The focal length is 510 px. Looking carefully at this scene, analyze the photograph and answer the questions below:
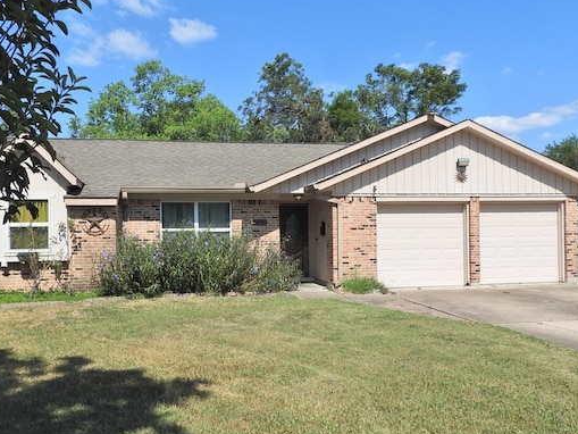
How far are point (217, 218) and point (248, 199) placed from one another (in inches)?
39.3

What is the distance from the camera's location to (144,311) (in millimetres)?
9494

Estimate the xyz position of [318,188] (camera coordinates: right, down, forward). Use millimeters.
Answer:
(721, -707, 12577)

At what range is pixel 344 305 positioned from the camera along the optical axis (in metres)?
10.2

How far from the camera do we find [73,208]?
12.4m

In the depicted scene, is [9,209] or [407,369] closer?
[9,209]

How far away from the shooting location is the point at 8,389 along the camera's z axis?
16.4ft

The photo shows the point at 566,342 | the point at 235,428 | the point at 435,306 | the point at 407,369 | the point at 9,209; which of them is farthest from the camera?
the point at 435,306

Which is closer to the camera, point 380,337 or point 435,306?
point 380,337

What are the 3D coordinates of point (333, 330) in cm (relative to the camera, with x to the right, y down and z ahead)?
(69, 176, 790)

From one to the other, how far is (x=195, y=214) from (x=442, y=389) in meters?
9.91

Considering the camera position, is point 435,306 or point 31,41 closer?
point 31,41

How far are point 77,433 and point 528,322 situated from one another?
7460 mm

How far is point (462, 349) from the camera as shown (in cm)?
662

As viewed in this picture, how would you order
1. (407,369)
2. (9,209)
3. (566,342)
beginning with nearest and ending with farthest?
(9,209) < (407,369) < (566,342)

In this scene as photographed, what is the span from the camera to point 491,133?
13.4m

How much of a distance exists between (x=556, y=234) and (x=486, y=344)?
28.9ft

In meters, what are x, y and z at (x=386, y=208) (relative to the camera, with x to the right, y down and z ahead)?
(2.53, -0.22, 13.31)

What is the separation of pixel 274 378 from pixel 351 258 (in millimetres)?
7732

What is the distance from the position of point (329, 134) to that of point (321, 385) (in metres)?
40.1

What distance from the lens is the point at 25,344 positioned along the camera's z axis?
6924 mm

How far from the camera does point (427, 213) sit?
13555 mm

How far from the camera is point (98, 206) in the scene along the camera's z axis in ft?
40.8
